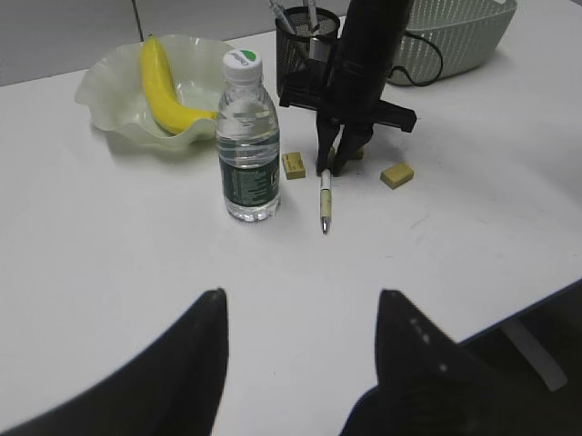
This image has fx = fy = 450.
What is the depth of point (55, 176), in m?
0.50
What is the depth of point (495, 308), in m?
0.40
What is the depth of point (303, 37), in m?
0.53
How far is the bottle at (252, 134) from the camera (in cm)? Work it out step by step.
Real span ~ 5.3 cm
Opposite edges: (216, 135), (278, 134)
Span in pixels = sqrt((278 - 216)**2 + (135 - 134)**2) = 62 px
Distance from the camera = focal length * real span / span in pixels = 450 * 5.3 / 62 = 38.5 cm
